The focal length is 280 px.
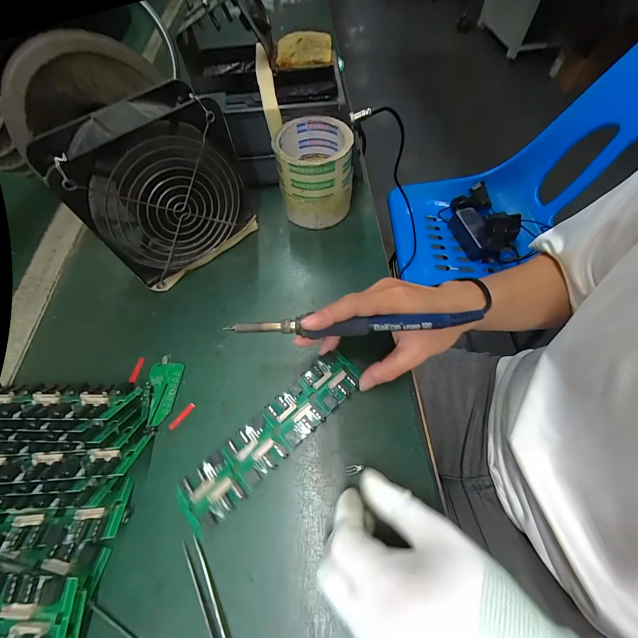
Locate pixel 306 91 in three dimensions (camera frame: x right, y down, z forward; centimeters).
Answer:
(-1.5, -25.6, 31.7)

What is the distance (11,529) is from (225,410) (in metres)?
0.168

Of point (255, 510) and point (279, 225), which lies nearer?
point (255, 510)

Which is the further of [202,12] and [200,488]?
[202,12]

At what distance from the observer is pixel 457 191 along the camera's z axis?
0.803 m

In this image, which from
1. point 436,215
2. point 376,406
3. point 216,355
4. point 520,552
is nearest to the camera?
point 376,406

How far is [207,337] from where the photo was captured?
0.984 ft

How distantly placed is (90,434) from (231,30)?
1.393 ft

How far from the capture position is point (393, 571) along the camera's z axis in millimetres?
145

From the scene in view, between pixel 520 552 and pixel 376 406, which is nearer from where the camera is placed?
pixel 376 406

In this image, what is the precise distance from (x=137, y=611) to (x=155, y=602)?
1.2 cm

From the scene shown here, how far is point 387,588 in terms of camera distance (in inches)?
5.51

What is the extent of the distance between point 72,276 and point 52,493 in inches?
9.98

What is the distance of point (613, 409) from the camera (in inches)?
8.87

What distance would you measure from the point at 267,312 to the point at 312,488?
0.577ft

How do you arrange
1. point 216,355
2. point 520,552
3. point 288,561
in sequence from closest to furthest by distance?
1. point 288,561
2. point 216,355
3. point 520,552

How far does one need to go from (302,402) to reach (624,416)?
25.3 cm

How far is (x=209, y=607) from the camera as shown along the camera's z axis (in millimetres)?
194

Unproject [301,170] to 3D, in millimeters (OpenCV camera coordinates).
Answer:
(-18, -154, 292)

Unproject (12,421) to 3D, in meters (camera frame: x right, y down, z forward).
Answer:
(-0.240, 0.080, 0.221)

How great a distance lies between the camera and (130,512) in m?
0.225

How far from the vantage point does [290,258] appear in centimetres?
34.3

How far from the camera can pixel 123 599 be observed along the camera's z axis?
202mm
